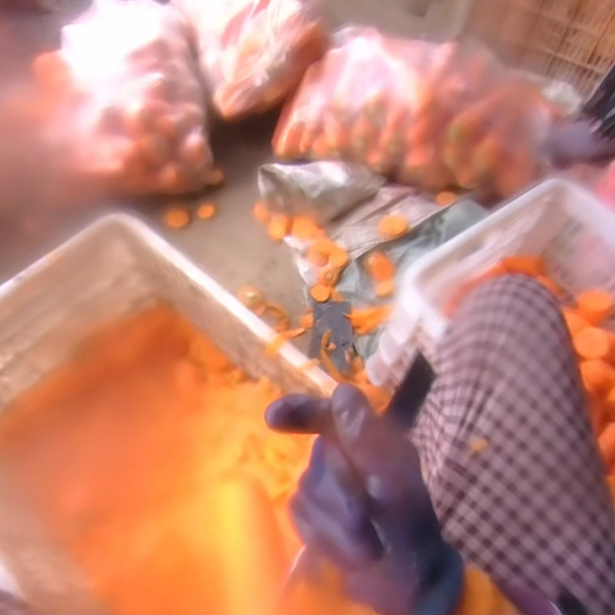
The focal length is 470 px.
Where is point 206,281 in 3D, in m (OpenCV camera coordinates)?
(-0.124, -0.032, 0.581)

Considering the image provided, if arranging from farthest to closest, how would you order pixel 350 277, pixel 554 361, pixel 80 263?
pixel 350 277 → pixel 80 263 → pixel 554 361

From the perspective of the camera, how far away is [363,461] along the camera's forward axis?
25.8 cm

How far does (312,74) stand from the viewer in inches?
42.22

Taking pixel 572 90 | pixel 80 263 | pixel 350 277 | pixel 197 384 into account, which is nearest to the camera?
pixel 80 263

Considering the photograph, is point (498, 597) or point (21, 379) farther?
point (21, 379)

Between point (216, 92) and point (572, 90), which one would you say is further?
point (572, 90)

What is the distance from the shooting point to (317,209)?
976mm

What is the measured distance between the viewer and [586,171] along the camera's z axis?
1203 mm

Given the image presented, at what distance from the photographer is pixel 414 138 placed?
38.22 inches

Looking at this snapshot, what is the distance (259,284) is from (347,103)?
42.4cm

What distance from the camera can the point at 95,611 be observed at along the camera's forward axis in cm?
52.7

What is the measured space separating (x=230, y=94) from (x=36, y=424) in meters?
0.752

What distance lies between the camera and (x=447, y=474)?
1.257 feet

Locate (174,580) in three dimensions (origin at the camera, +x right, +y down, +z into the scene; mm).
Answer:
(-155, 316, 545)

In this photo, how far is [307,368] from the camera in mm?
539

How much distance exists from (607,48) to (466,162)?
0.734 m

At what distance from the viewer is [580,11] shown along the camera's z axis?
4.423 ft

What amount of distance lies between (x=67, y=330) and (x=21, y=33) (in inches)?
43.26

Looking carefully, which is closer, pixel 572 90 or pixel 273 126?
pixel 273 126

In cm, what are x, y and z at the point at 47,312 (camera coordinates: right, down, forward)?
(-37.5, 0.7, 67.8)

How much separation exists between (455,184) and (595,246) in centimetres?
42.3

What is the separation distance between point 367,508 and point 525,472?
0.576 ft
